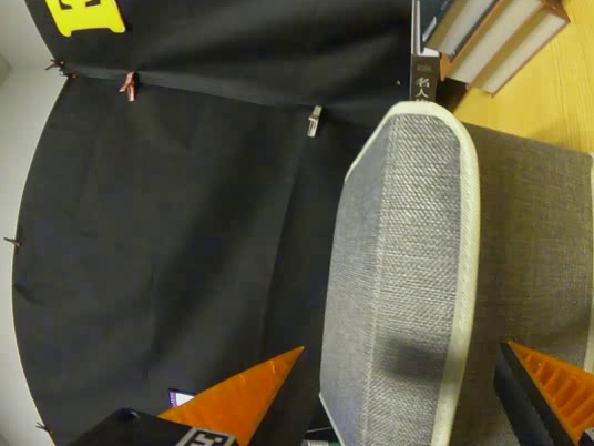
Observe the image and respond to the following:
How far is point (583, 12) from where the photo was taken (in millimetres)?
212

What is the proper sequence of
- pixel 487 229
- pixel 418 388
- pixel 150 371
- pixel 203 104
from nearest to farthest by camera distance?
pixel 418 388
pixel 487 229
pixel 150 371
pixel 203 104

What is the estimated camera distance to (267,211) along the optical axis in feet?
3.834

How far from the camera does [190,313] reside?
1.134m

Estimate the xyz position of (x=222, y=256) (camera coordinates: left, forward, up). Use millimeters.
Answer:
(245, 1155, -123)

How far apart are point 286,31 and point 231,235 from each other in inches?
28.30

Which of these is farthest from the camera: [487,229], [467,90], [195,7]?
[195,7]

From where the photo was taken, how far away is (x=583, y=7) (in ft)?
0.689

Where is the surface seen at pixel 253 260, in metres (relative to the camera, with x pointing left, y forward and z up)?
(0.143, 1.148, -0.133)

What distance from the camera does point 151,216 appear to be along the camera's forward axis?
1.184 metres

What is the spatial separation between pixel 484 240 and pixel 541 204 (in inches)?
2.21

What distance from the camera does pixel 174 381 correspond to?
1101mm

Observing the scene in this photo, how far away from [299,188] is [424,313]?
1023 millimetres

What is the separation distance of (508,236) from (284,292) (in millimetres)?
974

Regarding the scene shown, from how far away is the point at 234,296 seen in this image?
3.722 feet

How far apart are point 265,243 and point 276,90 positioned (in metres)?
0.582

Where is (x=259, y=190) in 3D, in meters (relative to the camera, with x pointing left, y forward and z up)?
(0.124, 1.182, 0.119)

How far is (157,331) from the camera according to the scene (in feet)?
3.699

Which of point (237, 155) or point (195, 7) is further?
point (237, 155)

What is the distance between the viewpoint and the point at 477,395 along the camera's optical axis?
17.7cm

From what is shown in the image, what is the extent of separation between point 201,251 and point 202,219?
0.117m

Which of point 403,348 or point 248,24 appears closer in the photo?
point 403,348
